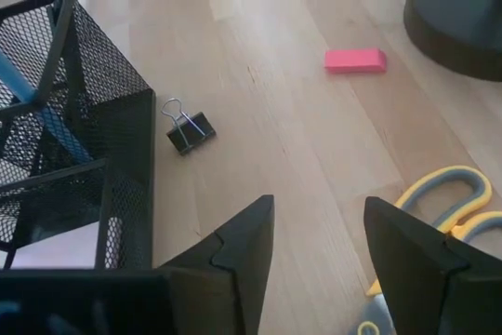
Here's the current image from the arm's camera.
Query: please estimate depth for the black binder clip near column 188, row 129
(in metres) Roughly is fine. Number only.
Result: 0.24
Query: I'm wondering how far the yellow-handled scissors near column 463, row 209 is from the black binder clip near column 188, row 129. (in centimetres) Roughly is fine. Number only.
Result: 20
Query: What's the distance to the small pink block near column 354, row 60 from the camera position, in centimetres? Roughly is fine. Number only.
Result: 25
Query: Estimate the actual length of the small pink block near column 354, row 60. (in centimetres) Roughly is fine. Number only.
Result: 5
